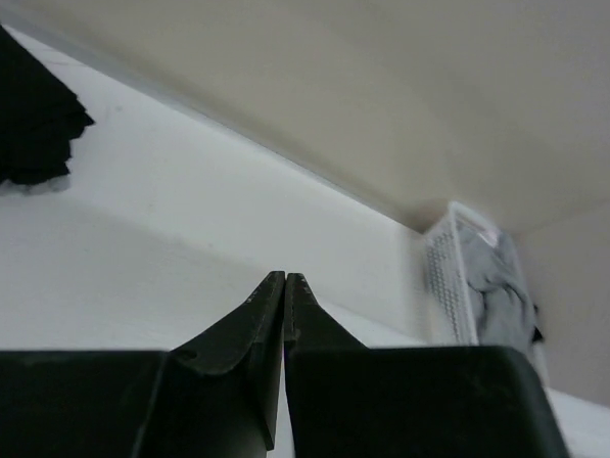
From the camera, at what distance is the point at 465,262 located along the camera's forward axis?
2.732 ft

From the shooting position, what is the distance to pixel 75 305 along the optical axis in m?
0.402

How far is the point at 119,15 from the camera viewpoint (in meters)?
0.497

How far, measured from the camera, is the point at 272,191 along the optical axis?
646 millimetres

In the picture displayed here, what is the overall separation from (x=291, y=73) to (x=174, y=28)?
16.3cm

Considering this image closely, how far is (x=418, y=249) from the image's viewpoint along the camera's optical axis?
847mm

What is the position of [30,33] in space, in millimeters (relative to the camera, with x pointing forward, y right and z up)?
(492, -344, 245)

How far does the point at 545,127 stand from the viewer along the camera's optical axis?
24.91 inches

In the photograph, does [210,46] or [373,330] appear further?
[373,330]

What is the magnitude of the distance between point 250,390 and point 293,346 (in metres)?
0.018

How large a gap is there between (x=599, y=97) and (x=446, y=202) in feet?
1.023

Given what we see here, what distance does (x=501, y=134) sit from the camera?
65.1 centimetres

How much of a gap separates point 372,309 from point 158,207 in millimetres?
388

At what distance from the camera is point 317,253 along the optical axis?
0.654 m

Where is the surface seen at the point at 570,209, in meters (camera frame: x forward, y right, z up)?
(0.824, 0.547, 0.041)

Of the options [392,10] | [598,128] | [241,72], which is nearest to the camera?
[392,10]

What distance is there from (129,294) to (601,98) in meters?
0.690

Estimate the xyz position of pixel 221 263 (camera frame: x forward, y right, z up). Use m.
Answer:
(0.532, -0.112, -0.046)

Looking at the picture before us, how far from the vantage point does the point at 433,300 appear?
2.574 feet

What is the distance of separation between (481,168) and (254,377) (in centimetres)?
75.0

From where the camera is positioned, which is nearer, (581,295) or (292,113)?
(292,113)

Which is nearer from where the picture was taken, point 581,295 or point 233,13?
point 233,13

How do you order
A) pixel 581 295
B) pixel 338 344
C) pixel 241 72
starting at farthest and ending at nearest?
pixel 581 295 → pixel 241 72 → pixel 338 344
